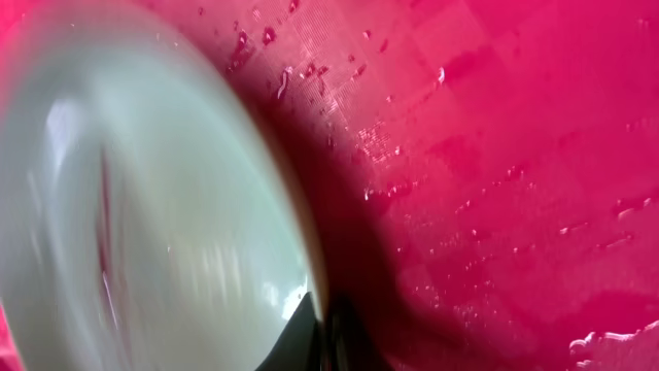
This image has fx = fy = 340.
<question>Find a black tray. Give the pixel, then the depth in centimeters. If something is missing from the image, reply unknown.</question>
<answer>unknown</answer>
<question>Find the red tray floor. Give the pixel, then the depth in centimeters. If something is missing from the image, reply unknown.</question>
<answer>(x=494, y=155), 7.5 cm</answer>
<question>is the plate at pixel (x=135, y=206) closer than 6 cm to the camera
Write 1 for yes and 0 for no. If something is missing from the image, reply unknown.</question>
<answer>0</answer>
